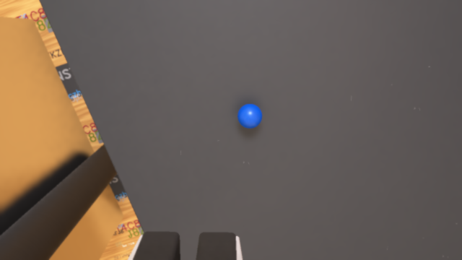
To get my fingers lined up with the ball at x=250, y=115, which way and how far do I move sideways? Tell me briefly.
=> Close to 3.3 cm to the right.
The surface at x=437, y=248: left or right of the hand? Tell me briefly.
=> Right, judging by the image.
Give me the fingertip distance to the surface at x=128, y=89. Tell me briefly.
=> approx 29.8 cm
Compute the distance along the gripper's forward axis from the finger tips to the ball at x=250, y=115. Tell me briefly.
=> Around 25.7 cm forward.
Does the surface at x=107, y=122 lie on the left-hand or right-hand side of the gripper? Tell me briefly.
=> Left, no doubt.
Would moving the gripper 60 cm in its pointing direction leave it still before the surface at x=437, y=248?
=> no
